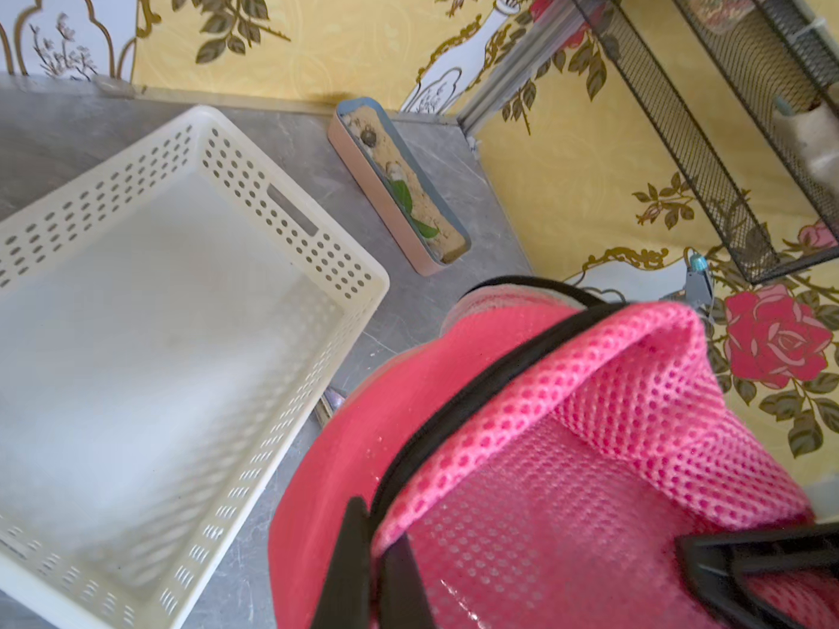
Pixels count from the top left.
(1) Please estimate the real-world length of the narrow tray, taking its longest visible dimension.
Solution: 266 millimeters.
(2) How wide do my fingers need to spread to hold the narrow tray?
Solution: 93 millimeters.
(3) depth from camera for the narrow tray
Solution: 545 millimeters.
